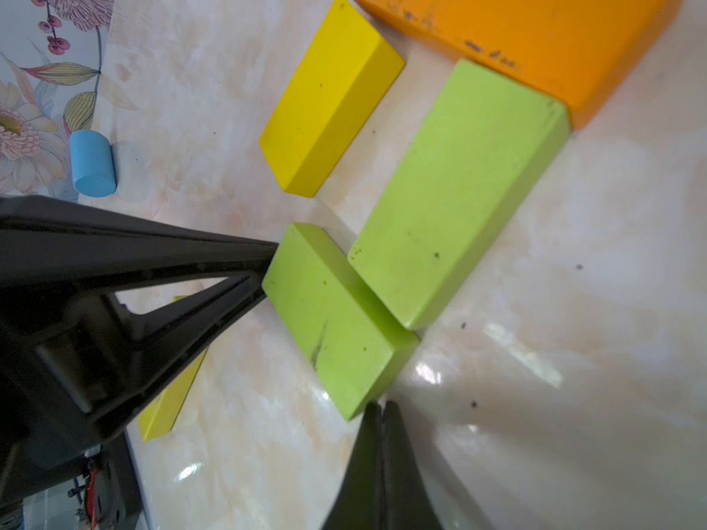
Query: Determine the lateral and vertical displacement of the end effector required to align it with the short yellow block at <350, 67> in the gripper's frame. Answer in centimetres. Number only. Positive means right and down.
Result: [-1.3, -9.6]
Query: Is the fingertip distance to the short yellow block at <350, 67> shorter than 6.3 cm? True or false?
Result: false
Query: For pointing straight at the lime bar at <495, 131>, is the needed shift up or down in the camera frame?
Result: up
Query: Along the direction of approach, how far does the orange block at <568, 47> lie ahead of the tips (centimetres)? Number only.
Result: 1.1
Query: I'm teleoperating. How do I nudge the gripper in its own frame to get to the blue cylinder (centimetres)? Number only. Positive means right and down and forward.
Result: [-27.6, -2.3, +21.0]
